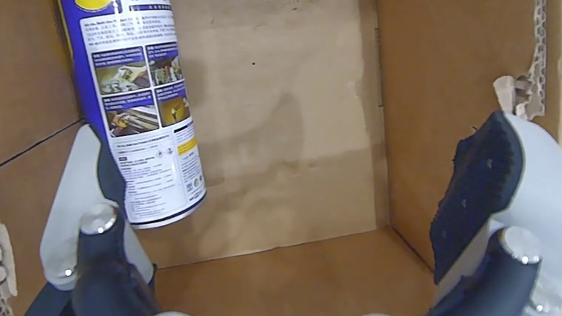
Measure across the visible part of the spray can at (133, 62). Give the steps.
True size ≈ 6.0 cm
Edges: (73, 75), (178, 53)
Size in pixels = √((178 - 73)² + (75 - 53)²) = 107 px
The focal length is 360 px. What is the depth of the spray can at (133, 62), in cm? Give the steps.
Distance = focal length × true size / size in pixels = 360 × 6.0 / 107 = 20.2 cm
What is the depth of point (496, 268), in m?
0.069
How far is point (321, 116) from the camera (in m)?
0.291
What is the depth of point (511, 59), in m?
0.155
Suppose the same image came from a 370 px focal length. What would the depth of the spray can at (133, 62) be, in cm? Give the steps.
Distance = focal length × true size / size in pixels = 370 × 6.0 / 107 = 20.7 cm
